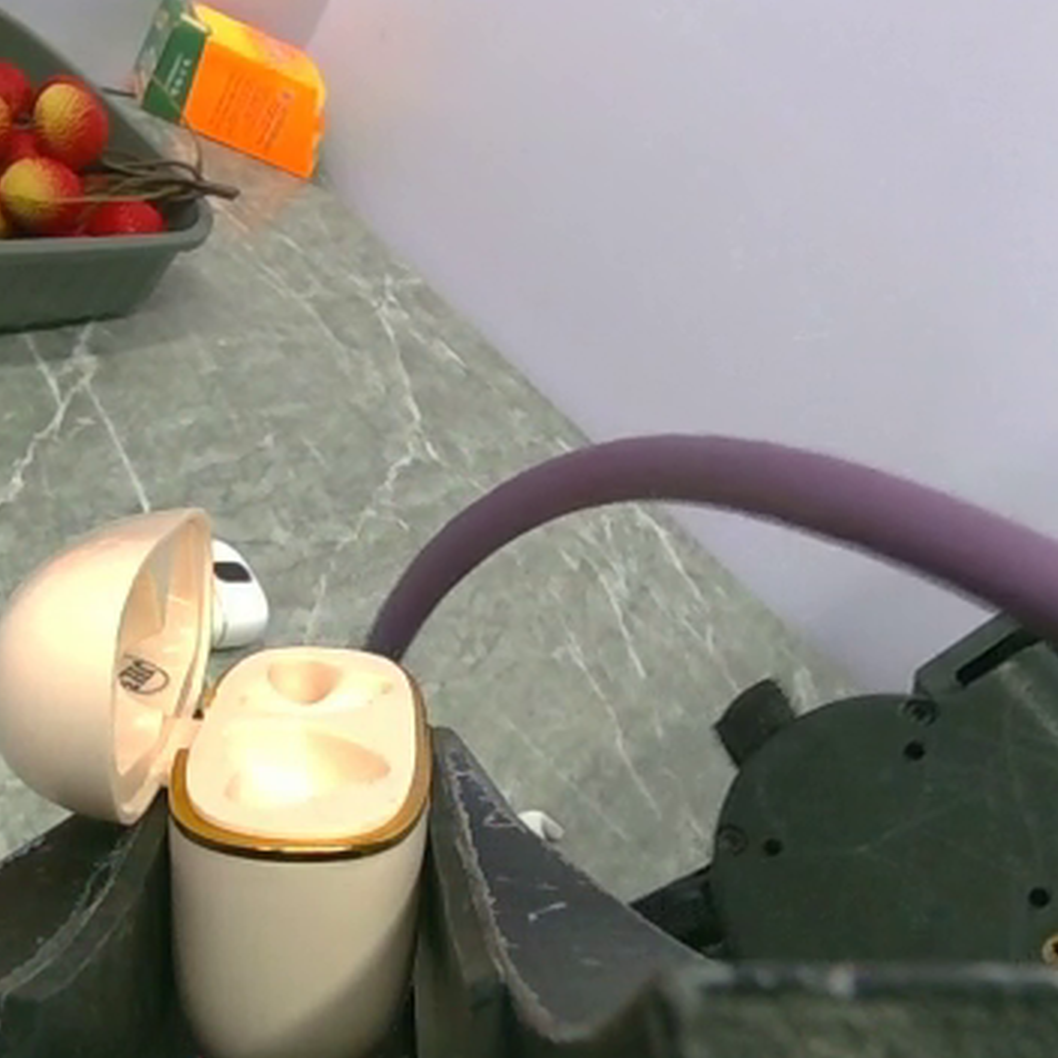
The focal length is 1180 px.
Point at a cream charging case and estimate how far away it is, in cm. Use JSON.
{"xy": [296, 770], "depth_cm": 10.6}
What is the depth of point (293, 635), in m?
0.522
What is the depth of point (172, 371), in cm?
62.5
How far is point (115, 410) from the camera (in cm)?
57.5
